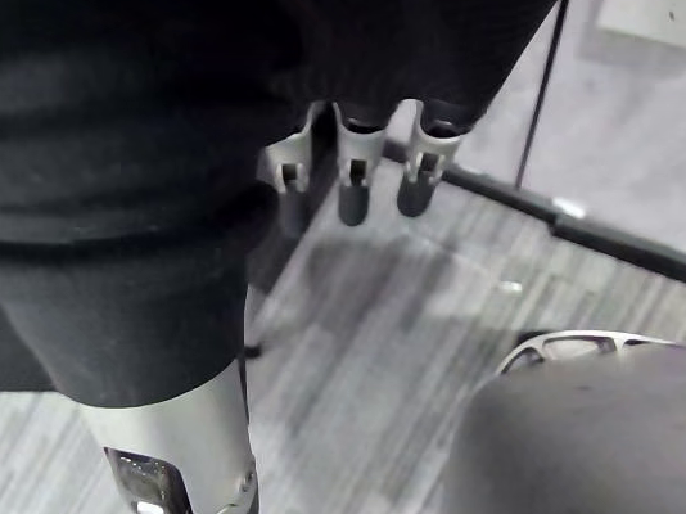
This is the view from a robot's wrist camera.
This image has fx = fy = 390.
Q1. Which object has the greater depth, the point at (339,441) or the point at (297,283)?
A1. The point at (297,283)

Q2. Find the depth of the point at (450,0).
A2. 6.8 cm

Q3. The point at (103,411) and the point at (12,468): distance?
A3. 102.8 cm

